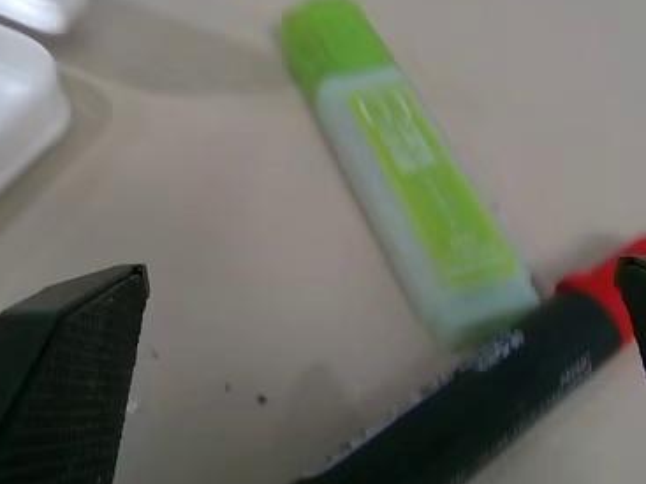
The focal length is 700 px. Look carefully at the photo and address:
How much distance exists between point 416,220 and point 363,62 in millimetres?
53

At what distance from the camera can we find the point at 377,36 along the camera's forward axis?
0.739ft

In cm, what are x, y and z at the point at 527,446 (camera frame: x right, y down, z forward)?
(4.3, 4.3, 14.6)

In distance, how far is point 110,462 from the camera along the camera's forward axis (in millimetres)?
85

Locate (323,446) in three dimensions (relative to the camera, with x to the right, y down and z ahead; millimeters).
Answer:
(0, 42, 144)

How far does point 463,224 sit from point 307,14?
0.270 ft

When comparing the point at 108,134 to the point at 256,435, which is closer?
the point at 256,435

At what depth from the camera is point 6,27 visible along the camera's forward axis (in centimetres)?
19.9

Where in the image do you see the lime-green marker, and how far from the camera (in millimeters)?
(407,169), 177 millimeters

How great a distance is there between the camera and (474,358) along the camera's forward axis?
5.92 inches

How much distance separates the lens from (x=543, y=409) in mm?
145

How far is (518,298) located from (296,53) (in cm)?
9.6

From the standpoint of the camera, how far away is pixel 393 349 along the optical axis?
15.8 centimetres

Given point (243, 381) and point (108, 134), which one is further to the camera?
point (108, 134)

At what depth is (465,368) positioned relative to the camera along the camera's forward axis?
148 millimetres

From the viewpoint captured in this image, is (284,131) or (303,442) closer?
(303,442)

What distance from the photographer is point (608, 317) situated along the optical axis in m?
0.15

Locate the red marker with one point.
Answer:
(442, 462)
